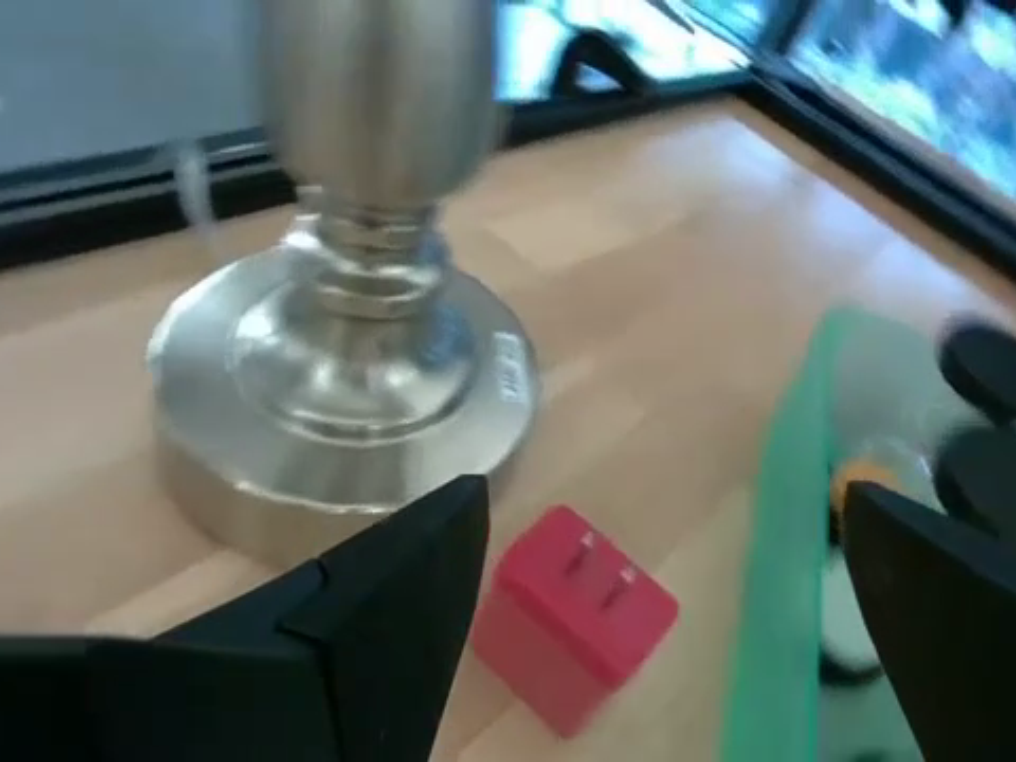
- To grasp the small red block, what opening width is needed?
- The width across the small red block works out to 4.5 cm.
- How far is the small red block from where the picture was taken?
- The distance from the camera to the small red block comes out to 17.4 cm.
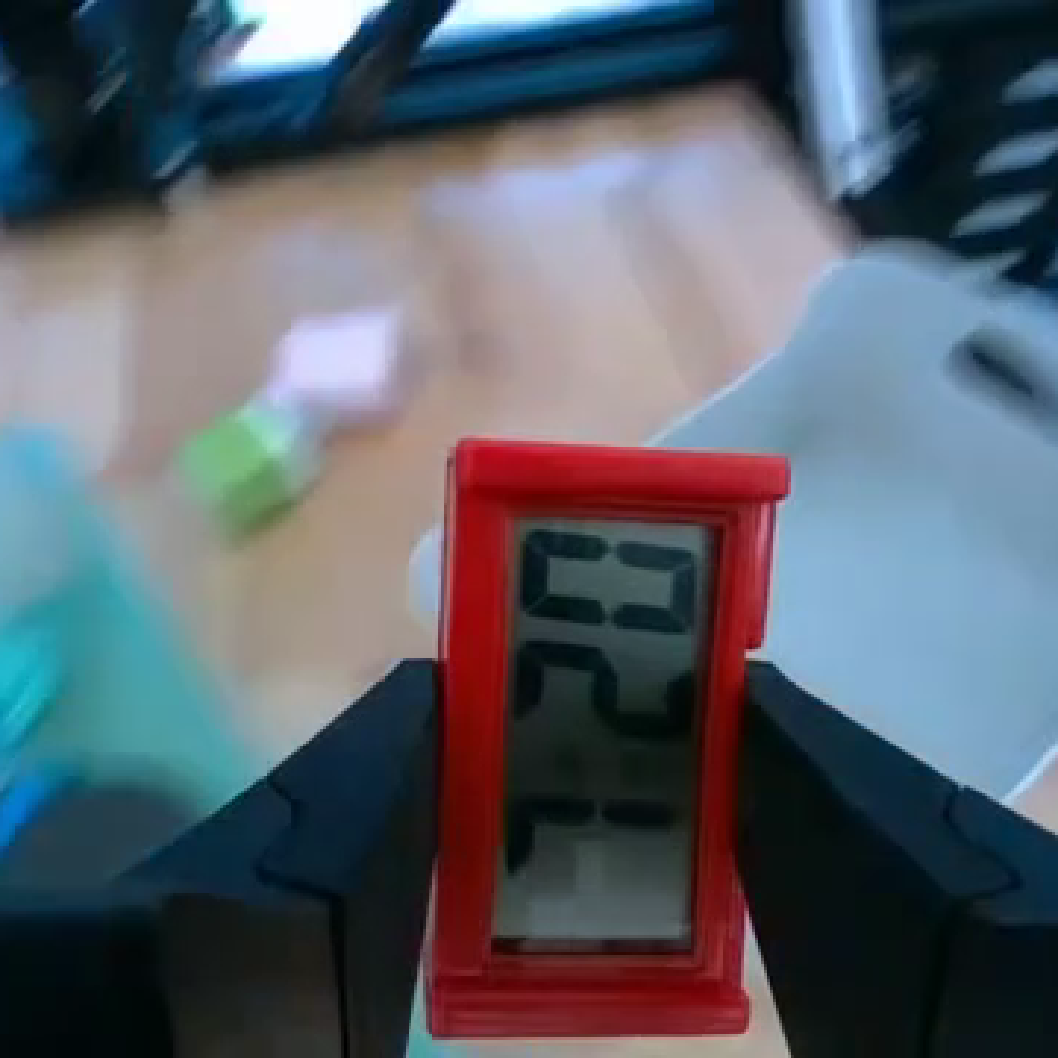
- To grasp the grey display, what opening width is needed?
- The width across the grey display works out to 2.0 cm.
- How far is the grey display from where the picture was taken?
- The distance from the camera to the grey display comes out to 9.8 cm.
